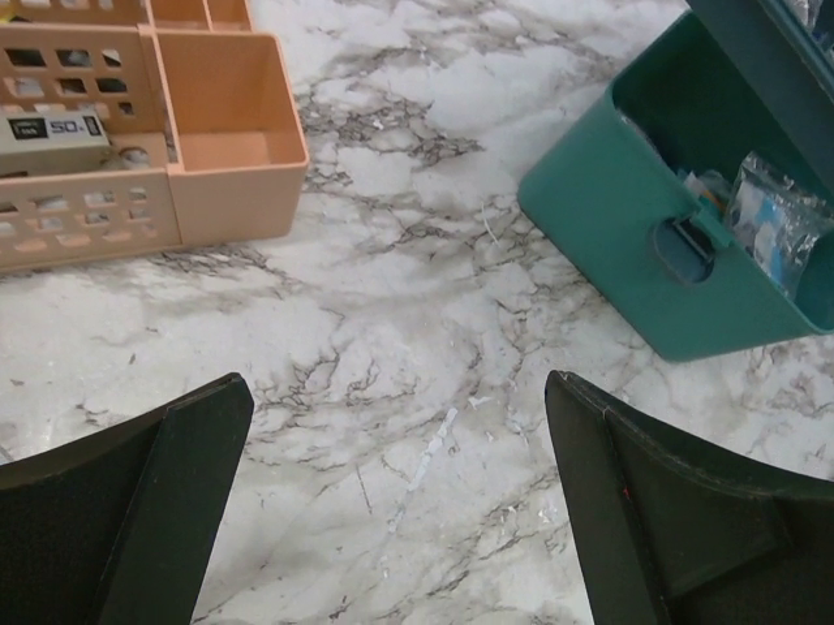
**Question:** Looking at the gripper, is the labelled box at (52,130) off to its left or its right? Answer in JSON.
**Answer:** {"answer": "left"}

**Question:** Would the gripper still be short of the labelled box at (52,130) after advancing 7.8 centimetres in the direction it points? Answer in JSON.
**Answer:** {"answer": true}

